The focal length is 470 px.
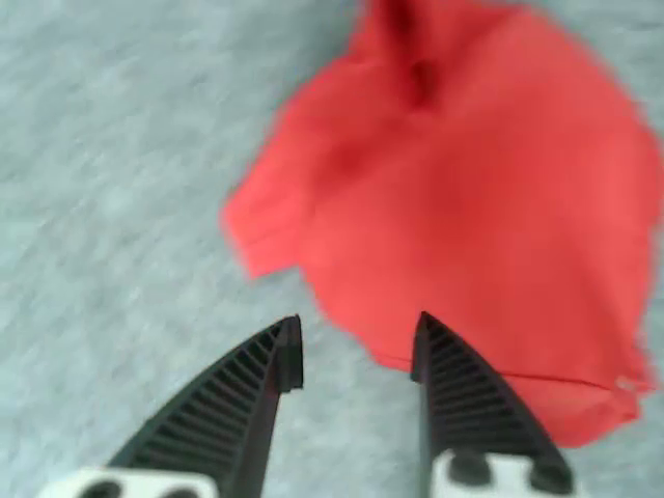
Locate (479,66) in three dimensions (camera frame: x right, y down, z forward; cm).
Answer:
(6.6, -8.1, 20.7)

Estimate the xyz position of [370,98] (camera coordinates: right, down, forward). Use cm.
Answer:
(1.9, -6.9, 21.4)

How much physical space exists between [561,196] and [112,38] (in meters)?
0.220

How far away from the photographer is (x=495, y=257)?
22.2cm

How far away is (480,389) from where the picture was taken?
3.82 inches

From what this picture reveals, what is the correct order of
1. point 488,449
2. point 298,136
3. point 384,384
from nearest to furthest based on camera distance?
point 488,449 < point 298,136 < point 384,384

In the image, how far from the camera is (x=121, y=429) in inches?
10.04

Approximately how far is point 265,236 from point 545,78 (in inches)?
5.75

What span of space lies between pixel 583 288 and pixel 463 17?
136 mm

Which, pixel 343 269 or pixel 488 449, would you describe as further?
pixel 343 269

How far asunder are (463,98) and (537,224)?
6.8 centimetres

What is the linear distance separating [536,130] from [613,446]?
6.59 inches

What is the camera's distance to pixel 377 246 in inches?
8.78

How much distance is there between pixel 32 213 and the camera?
0.235m

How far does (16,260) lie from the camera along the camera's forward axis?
9.46 inches

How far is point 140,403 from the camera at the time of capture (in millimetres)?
252

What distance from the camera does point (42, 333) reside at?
24.7cm

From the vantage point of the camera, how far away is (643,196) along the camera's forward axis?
0.211 meters

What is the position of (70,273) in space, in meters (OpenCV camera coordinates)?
(-0.133, 0.012, 0.240)

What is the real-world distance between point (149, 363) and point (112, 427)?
0.044 meters

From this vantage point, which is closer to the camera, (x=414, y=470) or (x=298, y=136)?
(x=298, y=136)

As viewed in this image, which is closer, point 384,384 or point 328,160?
point 328,160

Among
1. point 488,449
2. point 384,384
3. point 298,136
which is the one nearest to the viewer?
point 488,449
